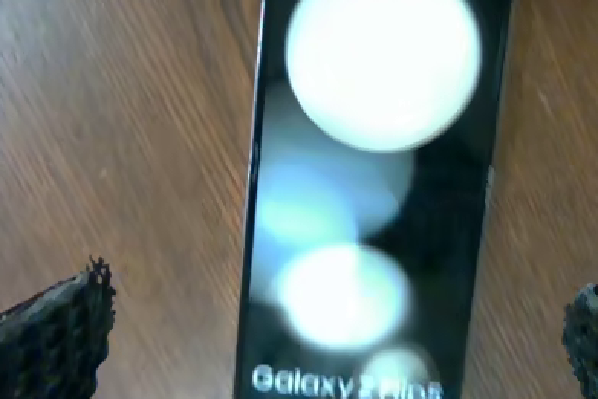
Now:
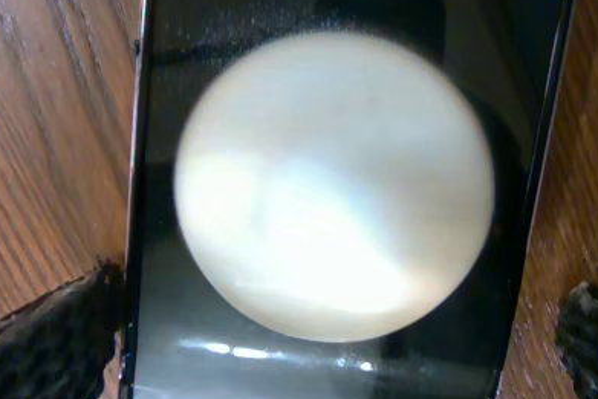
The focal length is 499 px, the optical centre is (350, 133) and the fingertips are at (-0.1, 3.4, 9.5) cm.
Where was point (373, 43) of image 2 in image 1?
out of view
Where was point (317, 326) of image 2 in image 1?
[370, 138]
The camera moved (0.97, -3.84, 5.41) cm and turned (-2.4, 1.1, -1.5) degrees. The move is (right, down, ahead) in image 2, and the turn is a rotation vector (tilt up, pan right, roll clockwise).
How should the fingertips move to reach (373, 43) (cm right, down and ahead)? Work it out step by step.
In image 1: out of view, so can't triangulate
Estimated depth ≈ 8.1 cm
Right of the camera = (x - centre x) · depth / focal length = (373 - 350) · 8.1 / 499 = 0.4 cm
Down from the camera = (y - centre y) · depth / focal length = (43 - 133) · 8.1 / 499 = -1.5 cm
Offset = (right, down, depth) - fingertips = (0.4, -1.5, 8.1) - (-0.1, 3.4, 9.5) = (0.5, -4.9, -1.4) cm
If I closed now, would that point be between the fingertips? no
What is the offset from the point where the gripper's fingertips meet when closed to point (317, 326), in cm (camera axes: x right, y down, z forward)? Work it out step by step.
In image 1: (370, 138)
Lens distortion: small
With the camera's turn undone = (370, 138) rotated by (2.4, -1.1, 1.5) degrees = (361, 117)
Shift in y = 117 - 326 = -209 px
Pixels from centre = 117 - 133 = -16 px
Depth = (focal length · move down - pixels from centre · move ahead) / shift = (499 · (-3.84) - (-16) · 5.41) / (-209) = (-1916.16 - (-86.56)) / (-209) = -1829.6 / (-209) = 8.8 cm
Right of the camera = (x - centre x) · depth / focal length = (317 - 350) · 8.8 / 499 = -0.6 cm
Down from the camera = (y - centre y) · depth / focal length = (326 - 133) · 8.8 / 499 = 3.4 cm
Offset = (right, down, depth) - fingertips = (-0.6, 3.4, 8.8) - (-0.1, 3.4, 9.5) = (-0.5, 0.0, -0.7) cm
If I closed now, would that point be between the fingertips? yes
